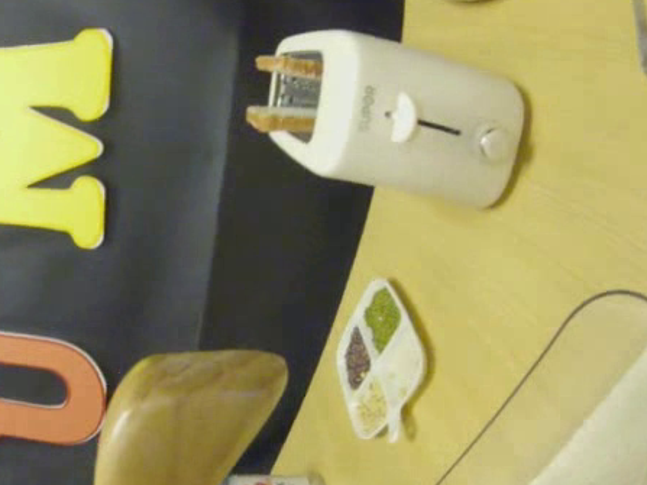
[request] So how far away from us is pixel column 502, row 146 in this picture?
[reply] approximately 33.2 centimeters
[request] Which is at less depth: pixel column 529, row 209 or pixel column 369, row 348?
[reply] pixel column 529, row 209
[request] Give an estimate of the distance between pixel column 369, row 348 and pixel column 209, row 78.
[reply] approximately 43.9 centimeters
